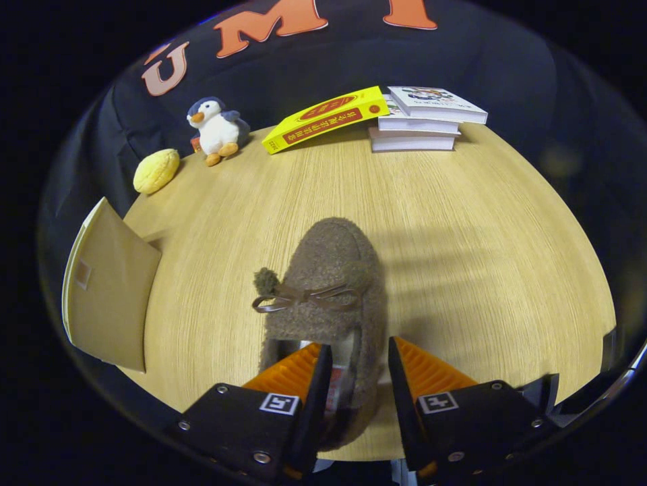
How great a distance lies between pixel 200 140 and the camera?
1.528 ft

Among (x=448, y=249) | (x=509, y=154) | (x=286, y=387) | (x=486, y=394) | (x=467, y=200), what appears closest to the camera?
(x=486, y=394)

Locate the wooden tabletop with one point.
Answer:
(473,223)

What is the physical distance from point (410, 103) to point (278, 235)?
32.9cm

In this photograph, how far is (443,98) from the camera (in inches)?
11.95

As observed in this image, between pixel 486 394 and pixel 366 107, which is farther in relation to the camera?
pixel 366 107

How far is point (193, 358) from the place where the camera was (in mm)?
203

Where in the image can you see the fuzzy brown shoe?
(325,283)

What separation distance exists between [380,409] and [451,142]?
0.45m

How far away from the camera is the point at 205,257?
11.79 inches

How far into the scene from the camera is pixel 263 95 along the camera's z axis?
0.55 metres

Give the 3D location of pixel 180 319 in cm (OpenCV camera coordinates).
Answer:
(-20.3, 11.5, 24.2)

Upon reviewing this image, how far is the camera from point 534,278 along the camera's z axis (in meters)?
0.17

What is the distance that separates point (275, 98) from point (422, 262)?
710 mm

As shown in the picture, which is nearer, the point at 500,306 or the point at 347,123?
the point at 500,306

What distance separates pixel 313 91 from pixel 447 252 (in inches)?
25.65

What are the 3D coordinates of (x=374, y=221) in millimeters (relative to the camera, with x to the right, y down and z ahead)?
(62, -31, 265)

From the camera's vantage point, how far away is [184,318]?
0.24 metres

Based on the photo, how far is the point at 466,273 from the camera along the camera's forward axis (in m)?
0.20
